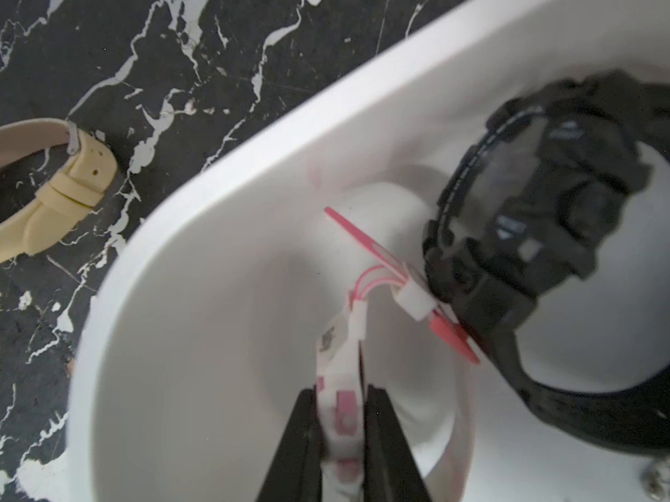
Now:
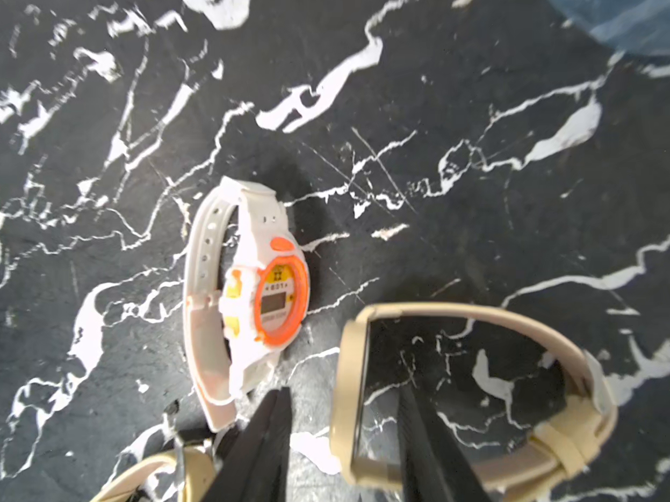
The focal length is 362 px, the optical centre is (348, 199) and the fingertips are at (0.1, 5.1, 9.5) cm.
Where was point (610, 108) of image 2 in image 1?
out of view
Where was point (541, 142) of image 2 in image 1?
out of view
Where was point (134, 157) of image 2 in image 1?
out of view
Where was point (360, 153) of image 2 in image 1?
out of view
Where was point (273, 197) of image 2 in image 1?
out of view
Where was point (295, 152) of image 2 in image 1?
out of view
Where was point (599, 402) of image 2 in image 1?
[71, 148]
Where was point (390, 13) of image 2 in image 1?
out of view
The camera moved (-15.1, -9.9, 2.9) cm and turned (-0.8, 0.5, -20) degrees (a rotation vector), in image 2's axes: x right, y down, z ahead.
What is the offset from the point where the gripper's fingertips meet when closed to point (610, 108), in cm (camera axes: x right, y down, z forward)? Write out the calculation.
Match in image 1: out of view, so can't triangulate
Estimated depth ~ 11.4 cm
Right of the camera ~ 8.3 cm
Down from the camera ~ -2.7 cm
From the fingertips = (right, down, depth) - fingertips = (8.3, -2.7, 11.4) - (0.1, 5.1, 9.5) = (8.2, -7.8, 1.9) cm
Is that point where the fingertips would close? no
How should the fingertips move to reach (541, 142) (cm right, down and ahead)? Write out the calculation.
Match in image 1: out of view, so can't triangulate
Estimated depth ~ 11.7 cm
Right of the camera ~ 6.3 cm
Down from the camera ~ -1.7 cm
From the fingertips = (right, down, depth) - fingertips = (6.3, -1.7, 11.7) - (0.1, 5.1, 9.5) = (6.2, -6.8, 2.2) cm
Is that point where the fingertips would close? no
